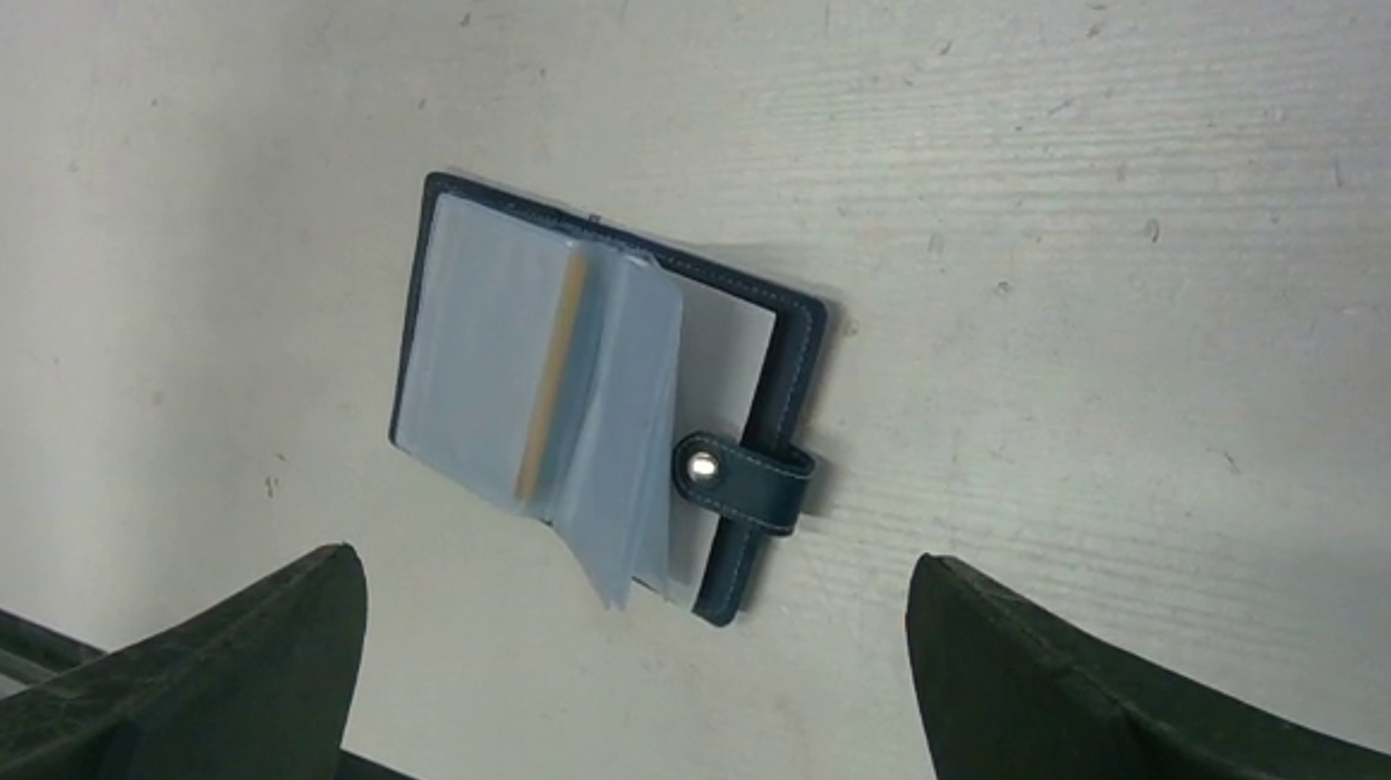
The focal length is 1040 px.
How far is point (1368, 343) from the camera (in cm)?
23.0
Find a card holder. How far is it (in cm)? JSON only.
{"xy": [606, 360], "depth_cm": 33.0}
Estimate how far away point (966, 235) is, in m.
0.28
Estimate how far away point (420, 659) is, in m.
0.41
